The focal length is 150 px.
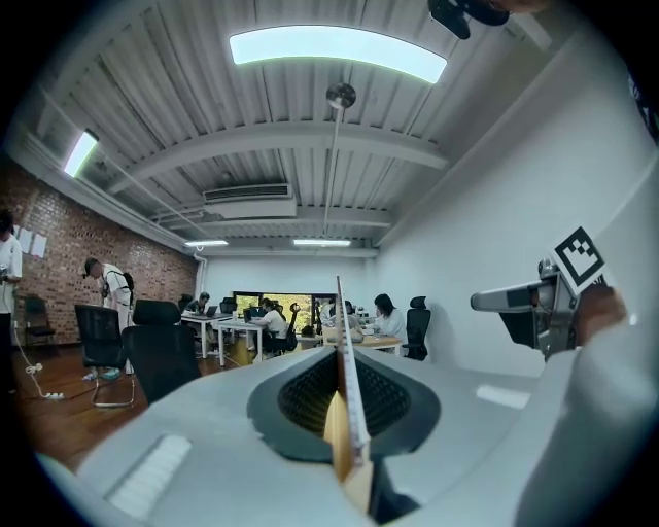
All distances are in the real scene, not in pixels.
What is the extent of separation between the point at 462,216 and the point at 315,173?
1.960m

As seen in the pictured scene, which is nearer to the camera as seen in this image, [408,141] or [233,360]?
[408,141]

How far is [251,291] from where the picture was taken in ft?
13.734

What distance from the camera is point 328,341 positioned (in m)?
1.465

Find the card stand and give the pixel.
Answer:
[342,345]

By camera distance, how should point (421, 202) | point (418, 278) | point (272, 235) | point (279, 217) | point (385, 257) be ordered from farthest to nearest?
point (272, 235) > point (385, 257) > point (279, 217) > point (418, 278) > point (421, 202)

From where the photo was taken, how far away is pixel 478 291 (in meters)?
1.215

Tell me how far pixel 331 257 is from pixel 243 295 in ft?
9.343

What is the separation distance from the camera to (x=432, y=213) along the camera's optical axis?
189.7 centimetres

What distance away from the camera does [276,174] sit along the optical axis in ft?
6.515

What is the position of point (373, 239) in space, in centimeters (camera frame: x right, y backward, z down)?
(106.5, -406.1, -75.0)

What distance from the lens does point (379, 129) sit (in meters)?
1.284

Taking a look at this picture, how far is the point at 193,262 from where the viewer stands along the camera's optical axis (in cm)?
379.2

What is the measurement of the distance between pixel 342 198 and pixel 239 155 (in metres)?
1.715

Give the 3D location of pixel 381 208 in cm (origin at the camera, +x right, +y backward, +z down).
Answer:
(93.7, -286.4, -115.2)

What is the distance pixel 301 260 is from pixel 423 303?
339.2 cm

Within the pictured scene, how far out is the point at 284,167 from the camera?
1.859 m

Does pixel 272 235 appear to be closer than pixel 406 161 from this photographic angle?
No
